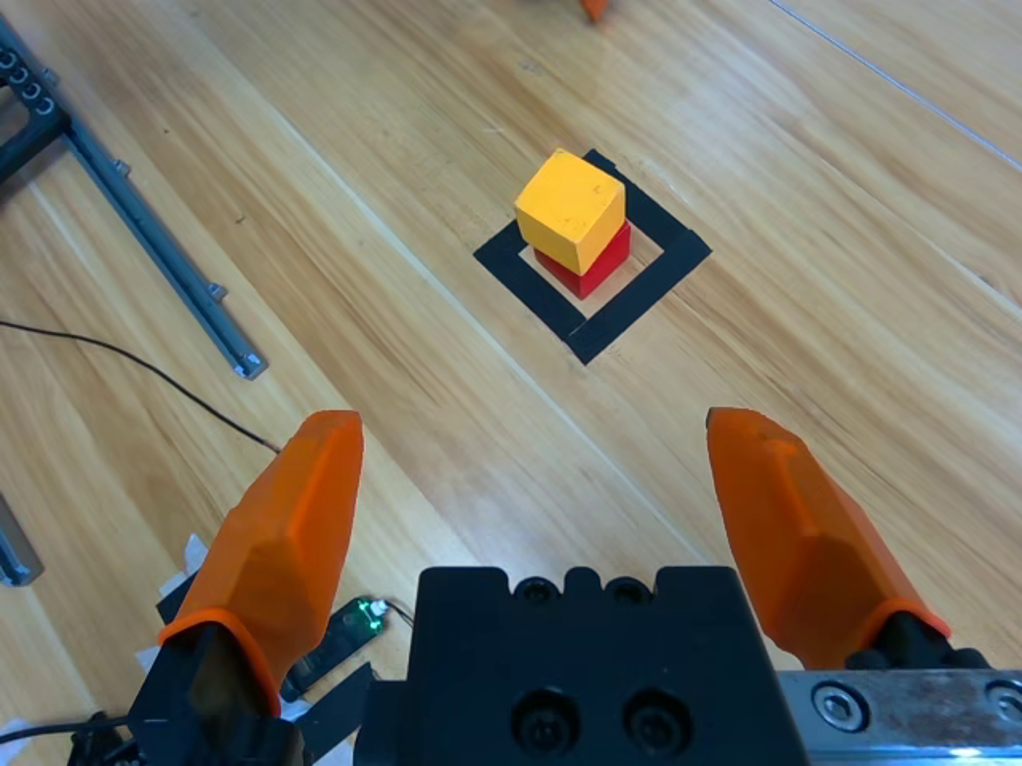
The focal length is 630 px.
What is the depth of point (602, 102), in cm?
40.4
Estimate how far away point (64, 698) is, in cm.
36.4
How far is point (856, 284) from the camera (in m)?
0.351
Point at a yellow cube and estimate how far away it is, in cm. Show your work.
Position in the image: (569, 211)
Opposite edges: (540, 251), (600, 171)
Apparent span = √((600 - 540)² + (251 - 171)²) = 100 px
Actual span ≈ 5.2 cm
Distance from the camera = focal length × actual span / apparent span = 630 × 5.2 / 100 = 32.8 cm
